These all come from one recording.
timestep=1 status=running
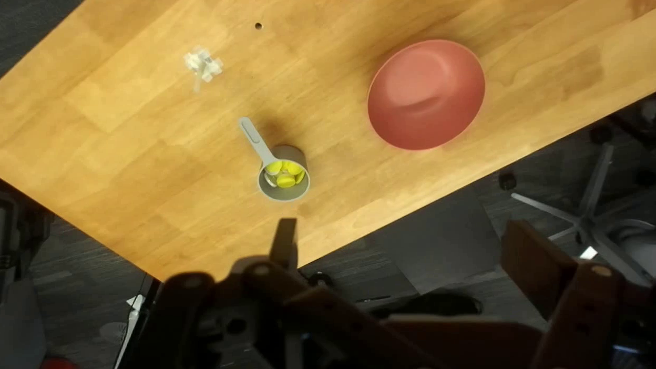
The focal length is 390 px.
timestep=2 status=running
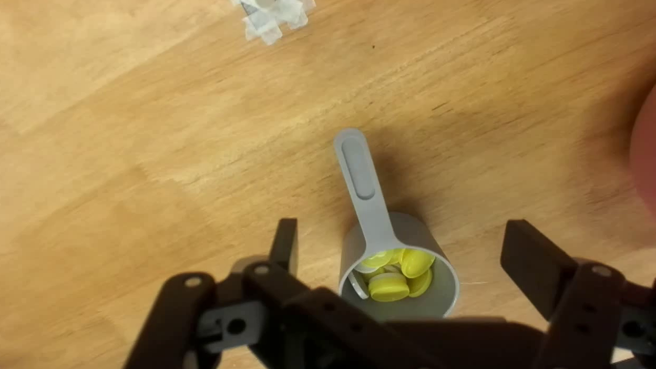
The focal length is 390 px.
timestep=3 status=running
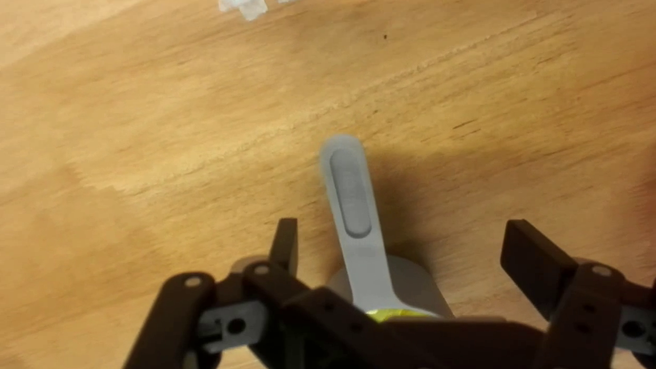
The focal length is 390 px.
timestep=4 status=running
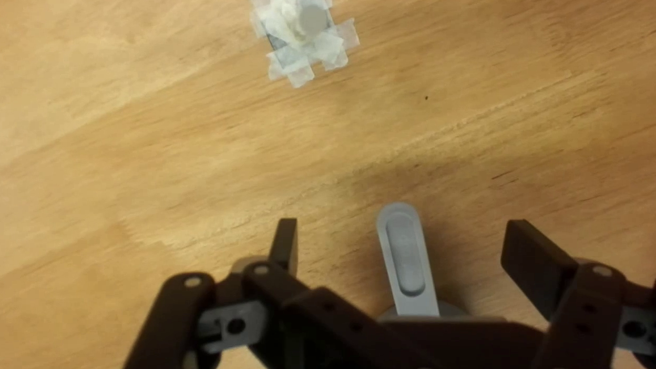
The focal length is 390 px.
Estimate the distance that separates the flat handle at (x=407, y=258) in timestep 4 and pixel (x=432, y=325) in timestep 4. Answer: Somewhere around 78 millimetres.
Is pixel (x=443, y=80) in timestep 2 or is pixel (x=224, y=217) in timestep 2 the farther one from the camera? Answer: That would be pixel (x=224, y=217) in timestep 2.
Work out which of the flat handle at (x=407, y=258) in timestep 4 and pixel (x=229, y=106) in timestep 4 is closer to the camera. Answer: the flat handle at (x=407, y=258) in timestep 4
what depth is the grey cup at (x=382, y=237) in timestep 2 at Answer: Depth: 248 millimetres.
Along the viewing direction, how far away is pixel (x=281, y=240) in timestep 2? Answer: Roughly 135 millimetres from the viewpoint.
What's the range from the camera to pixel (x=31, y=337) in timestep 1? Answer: Close to 2037 millimetres.
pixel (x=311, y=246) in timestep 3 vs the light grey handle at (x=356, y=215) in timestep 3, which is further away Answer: pixel (x=311, y=246) in timestep 3
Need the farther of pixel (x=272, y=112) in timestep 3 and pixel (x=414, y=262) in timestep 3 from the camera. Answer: Pixel (x=414, y=262) in timestep 3 sits farther back.
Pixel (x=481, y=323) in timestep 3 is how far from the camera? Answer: The camera is 95 millimetres from pixel (x=481, y=323) in timestep 3.
